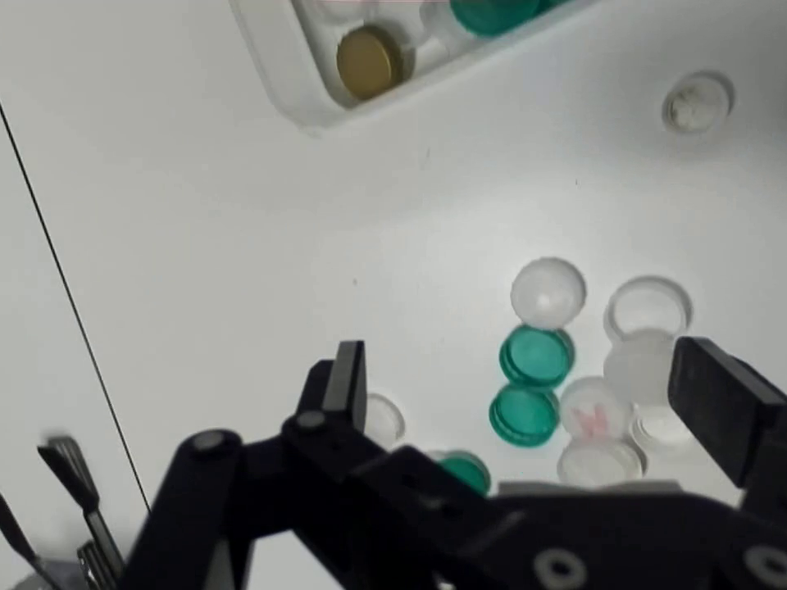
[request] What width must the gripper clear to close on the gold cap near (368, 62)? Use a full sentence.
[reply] Measured across, the gold cap near (368, 62) comes to 38 millimeters.
